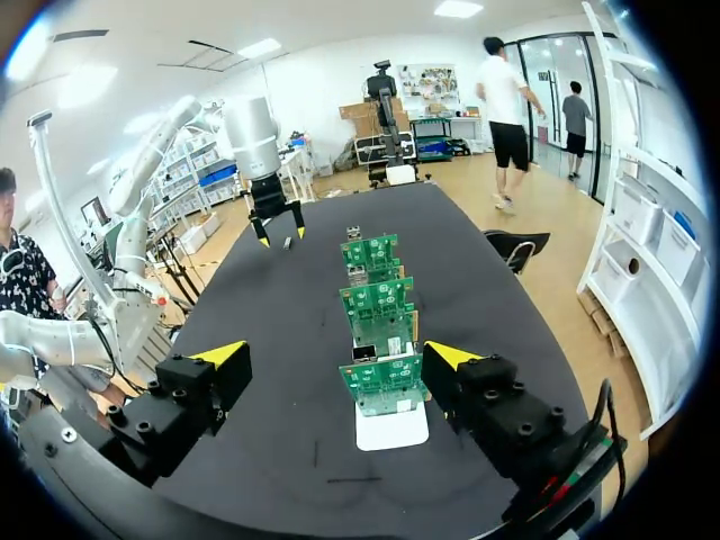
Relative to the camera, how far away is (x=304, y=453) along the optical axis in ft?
0.671

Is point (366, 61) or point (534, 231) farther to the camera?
point (366, 61)

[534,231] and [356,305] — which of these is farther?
[534,231]

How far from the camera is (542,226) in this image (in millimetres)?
1519

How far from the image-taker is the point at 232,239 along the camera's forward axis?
2.716m

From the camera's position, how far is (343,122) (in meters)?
3.208

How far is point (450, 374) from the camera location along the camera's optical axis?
7.5 cm

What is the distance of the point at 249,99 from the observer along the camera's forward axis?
0.363m

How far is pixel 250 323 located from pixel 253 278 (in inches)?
5.68

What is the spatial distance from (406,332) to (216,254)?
107.91 inches

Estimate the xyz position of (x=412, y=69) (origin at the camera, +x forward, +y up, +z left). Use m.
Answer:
(2.708, 3.050, -1.062)

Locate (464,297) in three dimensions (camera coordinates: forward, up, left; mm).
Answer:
(347, -57, -192)

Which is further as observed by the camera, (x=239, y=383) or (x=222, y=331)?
(x=222, y=331)

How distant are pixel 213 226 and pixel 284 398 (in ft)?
11.460

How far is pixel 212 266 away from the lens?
228.5 cm

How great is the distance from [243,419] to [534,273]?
1.675 meters

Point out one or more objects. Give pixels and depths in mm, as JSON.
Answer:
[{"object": "boards", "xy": [383, 297], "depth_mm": 211}]

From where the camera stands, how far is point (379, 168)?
2968mm
